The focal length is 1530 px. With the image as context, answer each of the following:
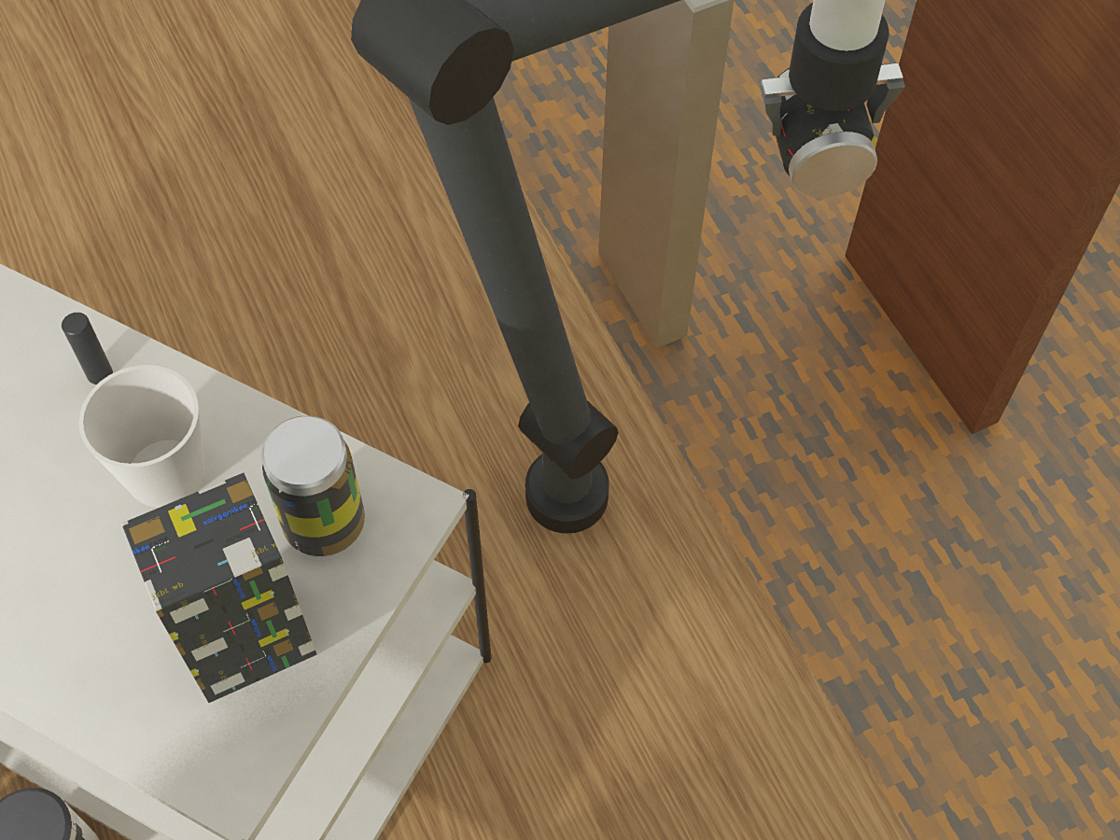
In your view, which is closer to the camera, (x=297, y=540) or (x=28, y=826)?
(x=297, y=540)

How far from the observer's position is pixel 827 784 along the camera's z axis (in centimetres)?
138.1

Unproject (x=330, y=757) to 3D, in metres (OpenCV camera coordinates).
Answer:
(-0.182, 0.268, 1.212)

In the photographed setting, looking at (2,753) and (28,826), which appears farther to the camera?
(2,753)

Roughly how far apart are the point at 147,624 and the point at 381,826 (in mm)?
358

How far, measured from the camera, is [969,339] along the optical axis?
2437mm

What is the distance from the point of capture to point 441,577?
1.290 meters

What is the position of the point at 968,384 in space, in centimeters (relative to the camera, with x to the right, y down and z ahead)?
(66.8, -5.9, 249.8)

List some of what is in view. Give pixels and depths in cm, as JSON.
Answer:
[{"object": "jar", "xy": [313, 485], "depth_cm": 102.8}]

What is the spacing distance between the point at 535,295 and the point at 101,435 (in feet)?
1.086

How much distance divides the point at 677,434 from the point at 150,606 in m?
1.540

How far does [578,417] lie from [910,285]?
1360mm

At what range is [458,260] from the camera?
1669mm

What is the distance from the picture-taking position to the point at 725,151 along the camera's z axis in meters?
2.861

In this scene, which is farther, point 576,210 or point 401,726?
point 576,210

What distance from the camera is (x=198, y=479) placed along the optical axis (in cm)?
113.8

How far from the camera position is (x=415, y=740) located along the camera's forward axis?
1.385 m

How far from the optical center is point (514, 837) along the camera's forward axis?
1356mm
